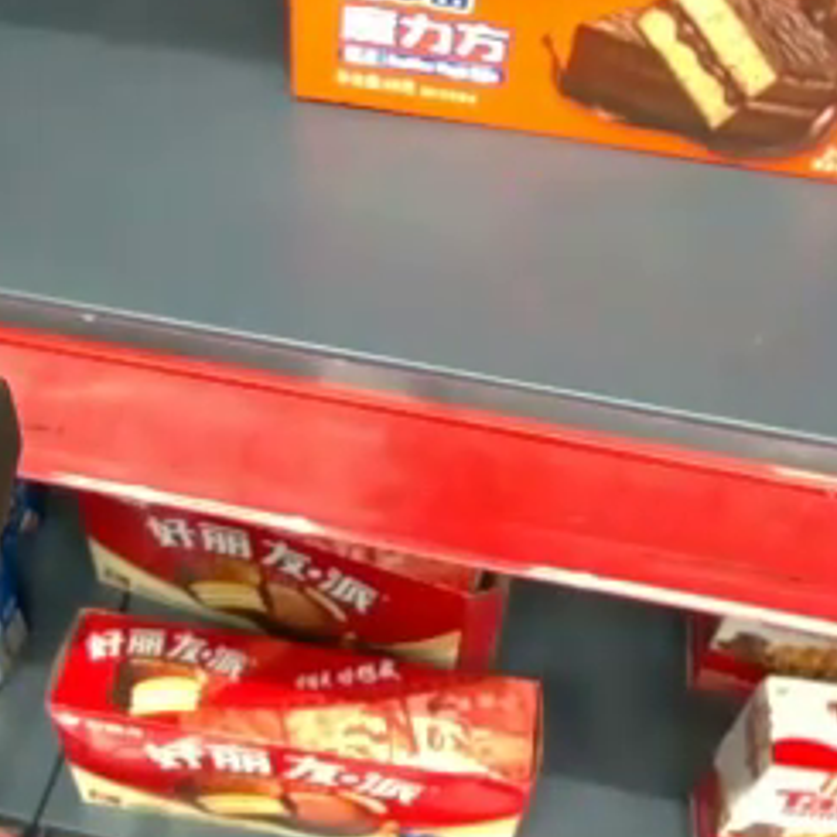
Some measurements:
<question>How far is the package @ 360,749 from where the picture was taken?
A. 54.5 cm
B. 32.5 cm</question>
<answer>A.</answer>
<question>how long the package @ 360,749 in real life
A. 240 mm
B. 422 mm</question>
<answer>A.</answer>
